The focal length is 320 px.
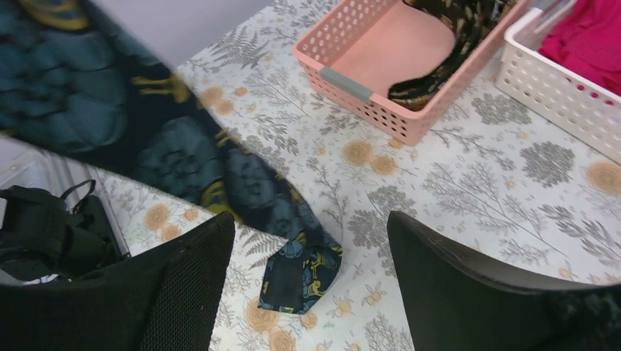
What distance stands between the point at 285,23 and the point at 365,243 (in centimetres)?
43.3

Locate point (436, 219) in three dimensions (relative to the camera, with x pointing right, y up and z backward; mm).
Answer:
(147, -48, -376)

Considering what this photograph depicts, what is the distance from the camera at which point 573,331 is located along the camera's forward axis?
49 millimetres

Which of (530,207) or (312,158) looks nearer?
(530,207)

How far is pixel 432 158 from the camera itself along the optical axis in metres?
0.411

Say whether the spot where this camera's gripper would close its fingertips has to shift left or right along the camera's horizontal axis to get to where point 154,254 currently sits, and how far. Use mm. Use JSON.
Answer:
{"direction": "left", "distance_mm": 46}

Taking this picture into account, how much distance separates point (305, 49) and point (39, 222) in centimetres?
38.2

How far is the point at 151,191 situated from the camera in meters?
0.482

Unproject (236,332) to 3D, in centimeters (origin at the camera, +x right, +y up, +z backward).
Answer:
(-9.0, -17.9, -36.8)

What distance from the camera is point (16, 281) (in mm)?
357

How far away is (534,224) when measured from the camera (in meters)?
0.352

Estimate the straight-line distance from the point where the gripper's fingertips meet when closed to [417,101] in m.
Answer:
0.264

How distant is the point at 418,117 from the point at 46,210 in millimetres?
428

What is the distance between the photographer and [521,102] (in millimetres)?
413

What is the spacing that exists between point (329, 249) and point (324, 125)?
19.3 cm

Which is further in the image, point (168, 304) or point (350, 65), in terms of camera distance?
point (350, 65)

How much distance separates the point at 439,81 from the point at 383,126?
8.9cm

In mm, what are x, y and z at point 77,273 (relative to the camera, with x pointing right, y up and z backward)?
(-305, -122, -404)

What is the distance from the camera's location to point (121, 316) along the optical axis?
6.3 cm

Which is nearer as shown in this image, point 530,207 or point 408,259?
point 408,259

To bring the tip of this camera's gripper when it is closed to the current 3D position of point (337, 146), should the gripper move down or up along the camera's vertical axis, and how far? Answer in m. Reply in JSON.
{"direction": "up", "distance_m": 0.064}

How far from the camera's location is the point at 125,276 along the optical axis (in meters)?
0.073

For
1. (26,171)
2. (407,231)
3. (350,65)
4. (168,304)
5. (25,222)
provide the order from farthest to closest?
(26,171) > (350,65) > (25,222) > (407,231) > (168,304)

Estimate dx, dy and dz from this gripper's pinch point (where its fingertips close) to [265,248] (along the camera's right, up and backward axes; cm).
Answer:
(-6.1, -7.0, -25.5)

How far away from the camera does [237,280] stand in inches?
15.54

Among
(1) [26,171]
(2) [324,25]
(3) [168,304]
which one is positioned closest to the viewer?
(3) [168,304]

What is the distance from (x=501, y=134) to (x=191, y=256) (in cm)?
42.5
